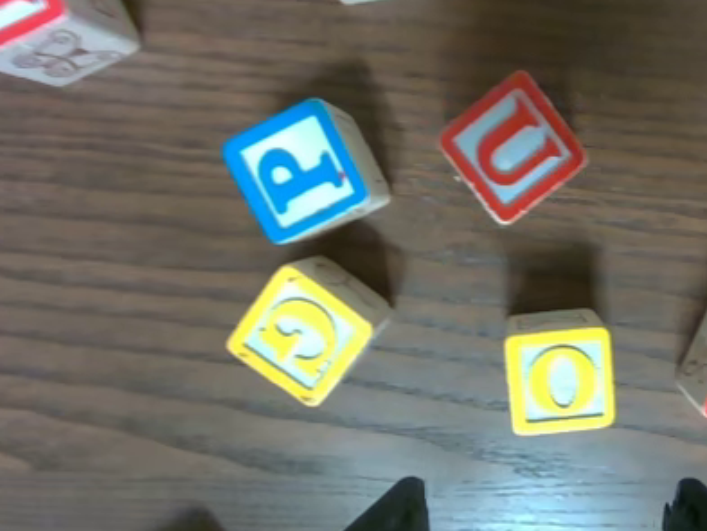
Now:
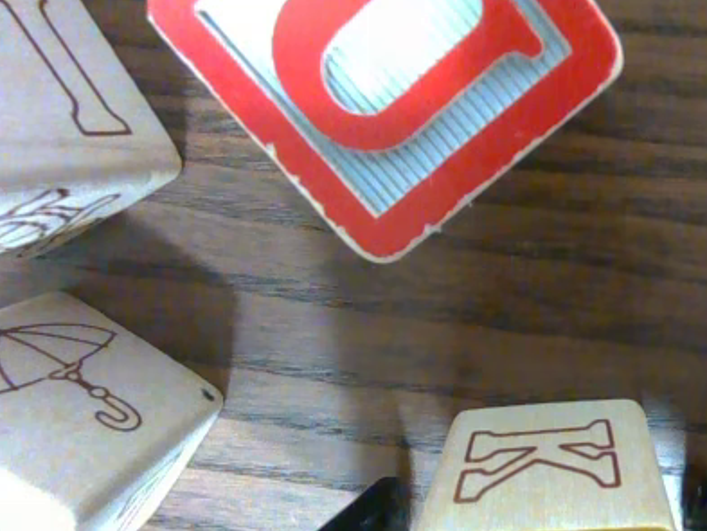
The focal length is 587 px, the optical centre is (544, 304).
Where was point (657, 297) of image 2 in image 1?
[601, 260]
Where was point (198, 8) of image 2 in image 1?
[453, 140]
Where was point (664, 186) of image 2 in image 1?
[603, 210]
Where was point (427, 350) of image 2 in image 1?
[495, 285]
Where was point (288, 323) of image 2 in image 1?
[430, 271]
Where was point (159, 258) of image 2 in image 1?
[372, 239]
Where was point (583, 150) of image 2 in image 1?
[569, 194]
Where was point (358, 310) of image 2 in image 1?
[464, 265]
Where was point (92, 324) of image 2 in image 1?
[340, 269]
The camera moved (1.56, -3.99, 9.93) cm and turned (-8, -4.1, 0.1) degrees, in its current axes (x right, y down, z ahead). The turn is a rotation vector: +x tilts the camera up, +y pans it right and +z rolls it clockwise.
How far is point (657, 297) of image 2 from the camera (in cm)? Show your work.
Match in image 1: (601, 260)
Lens distortion: small
Without the rotation = (601, 260) rotated by (8, 4.1, -0.1) degrees = (645, 175)
Parallax in y = 175 − 297 = -122 px
Pixels from centre = 175 − 304 = -129 px
Depth = (focal length × move down − pixels from centre × move ahead) / parallax = (587 × (-3.99) − (-129) × 9.93) / (-122) = (-2342.13 − (-1280.97)) / (-122) = -1061.16 / (-122) = 8.7 cm
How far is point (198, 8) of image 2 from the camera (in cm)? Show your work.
Match in image 1: (453, 140)
Lens distortion: small
Without the rotation = (453, 140) rotated by (8, 4.1, -0.1) degrees = (492, 49)
Parallax in x = 492 − 198 = 294 px
Pixels from centre = 492 − 544 = -52 px
Depth = (focal length × move right − pixels from centre × move ahead) / parallax = (587 × 1.56 − (-52) × 9.93) / 294 = (915.72 − (-516.36)) / 294 = 1432.08 / 294 = 4.9 cm
